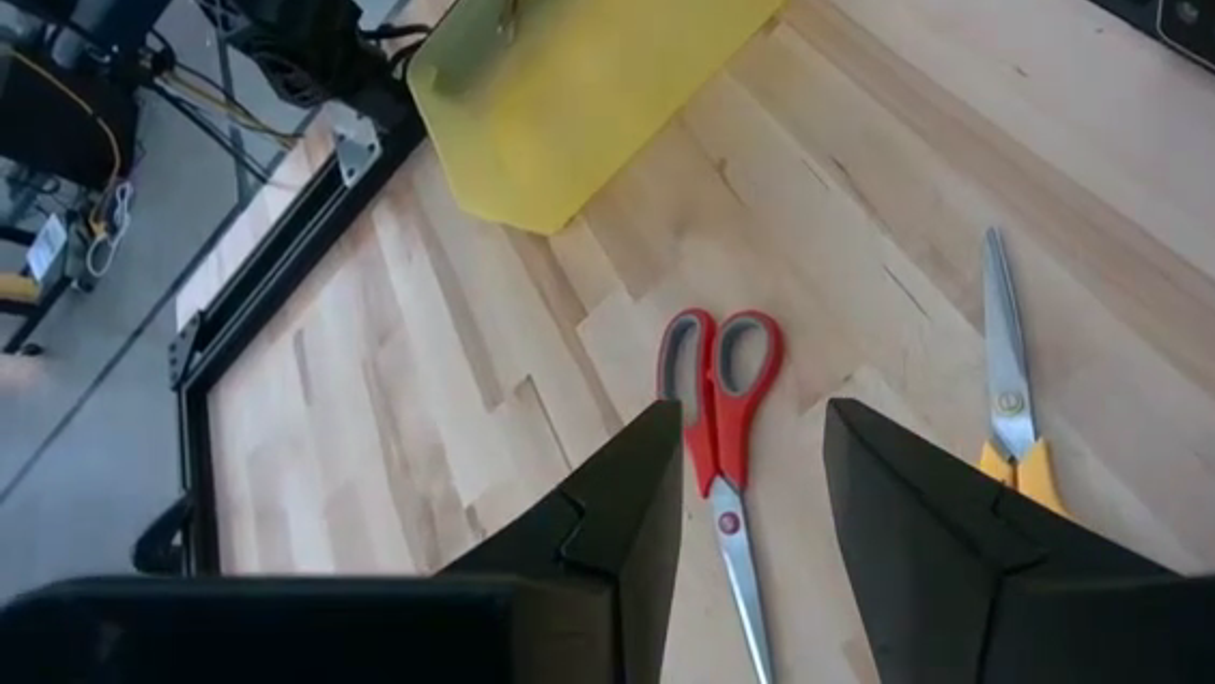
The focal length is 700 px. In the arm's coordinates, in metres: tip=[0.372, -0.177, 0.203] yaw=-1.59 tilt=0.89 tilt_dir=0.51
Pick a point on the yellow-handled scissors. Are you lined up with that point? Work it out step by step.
Yellow-handled scissors: pixel (1016, 457)
Spot straight below the gripper: (1007, 521)
Error right in the picture ≈ 0.008 m
Error up in the picture ≈ 0.024 m
Picture right, in the arm's axes = (cos(yaw), sin(yaw)) = (cos(-1.59), sin(-1.59)) = (-0.019, -1.000)
Picture up, in the arm's axes = (-sin(yaw), cos(yaw)) = (1.000, -0.019)
Move = error right × picture right + error up × picture up = 0.008 × (-0.019, -1.000) + 0.024 × (1.000, -0.019) = (0.024, -0.008) m
Goal = tip + move = (0.372, -0.177) + (0.024, -0.008) = (0.396, -0.185) m
Length of the move = √(0.024² + (-0.008)²) = 0.025 m
Lined up (within 0.02 m)? 0.025 ≥ 0.02, so no
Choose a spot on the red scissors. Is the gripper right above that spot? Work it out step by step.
Red scissors: pixel (723, 401)
Spot straight below the gripper: (1007, 521)
Error right in the picture ≈ -0.125 m
Error up in the picture ≈ 0.066 m
Picture right, in the arm's axes = (cos(yaw), sin(yaw)) = (cos(-1.59), sin(-1.59)) = (-0.019, -1.000)
Picture up, in the arm's axes = (-sin(yaw), cos(yaw)) = (1.000, -0.019)
Move = error right × picture right + error up × picture up = -0.125 × (-0.019, -1.000) + 0.066 × (1.000, -0.019) = (0.068, 0.124) m
Goal = tip + move = (0.372, -0.177) + (0.068, 0.124) = (0.440, -0.053) m
Length of the move = √(0.068² + 0.124²) = 0.141 m
Lined up (within 0.02 m)? 0.141 ≥ 0.02, so no
